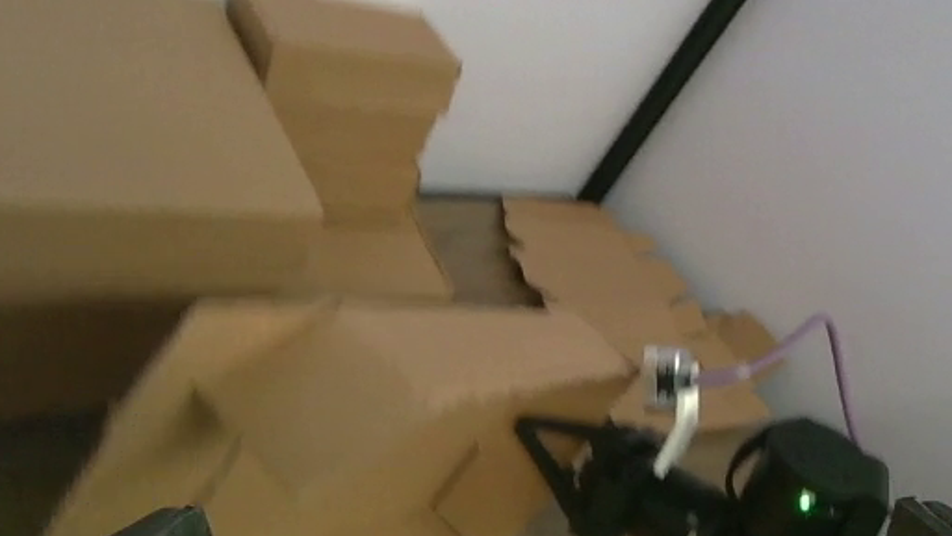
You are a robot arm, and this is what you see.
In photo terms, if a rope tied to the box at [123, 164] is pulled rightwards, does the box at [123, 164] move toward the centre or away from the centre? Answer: Toward the centre.
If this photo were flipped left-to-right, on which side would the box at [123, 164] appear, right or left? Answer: Right.
